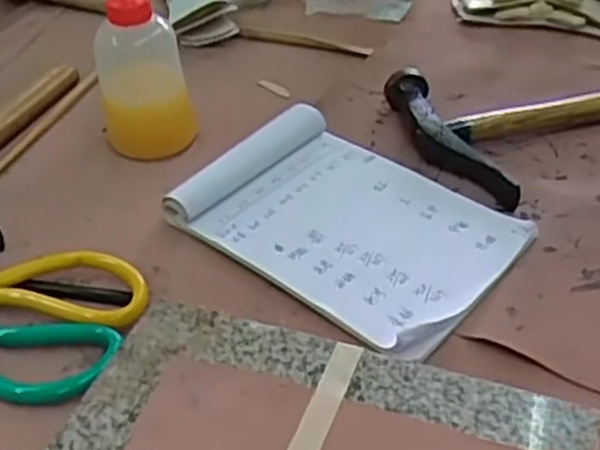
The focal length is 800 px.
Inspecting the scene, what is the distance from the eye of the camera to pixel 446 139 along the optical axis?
566 mm

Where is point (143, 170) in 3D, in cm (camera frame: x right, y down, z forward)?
(-11.4, -4.0, 59.1)

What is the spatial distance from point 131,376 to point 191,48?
0.381m

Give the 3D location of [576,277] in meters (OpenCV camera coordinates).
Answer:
(0.169, 0.032, 0.485)

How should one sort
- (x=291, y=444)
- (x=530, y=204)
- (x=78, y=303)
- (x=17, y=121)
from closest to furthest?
1. (x=291, y=444)
2. (x=78, y=303)
3. (x=530, y=204)
4. (x=17, y=121)

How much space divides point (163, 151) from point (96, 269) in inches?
5.63

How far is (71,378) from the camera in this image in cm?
44.0

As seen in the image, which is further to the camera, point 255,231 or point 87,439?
point 255,231

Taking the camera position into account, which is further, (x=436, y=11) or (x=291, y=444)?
(x=436, y=11)

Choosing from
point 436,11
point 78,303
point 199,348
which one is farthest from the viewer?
point 436,11

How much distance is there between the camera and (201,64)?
0.702m

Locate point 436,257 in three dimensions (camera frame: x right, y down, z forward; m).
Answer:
(0.085, 0.020, 0.496)

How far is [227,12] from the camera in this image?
71.4cm

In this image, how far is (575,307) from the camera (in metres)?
0.466

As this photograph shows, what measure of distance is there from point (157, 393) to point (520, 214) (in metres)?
0.270

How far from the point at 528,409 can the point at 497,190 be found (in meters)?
0.190

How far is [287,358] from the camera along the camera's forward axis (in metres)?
0.419

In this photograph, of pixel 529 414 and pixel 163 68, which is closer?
pixel 529 414

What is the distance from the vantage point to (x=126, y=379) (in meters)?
0.414

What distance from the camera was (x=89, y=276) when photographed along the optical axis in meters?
0.498

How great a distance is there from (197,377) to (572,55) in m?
0.465

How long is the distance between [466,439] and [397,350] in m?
0.075

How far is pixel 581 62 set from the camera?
68.5cm
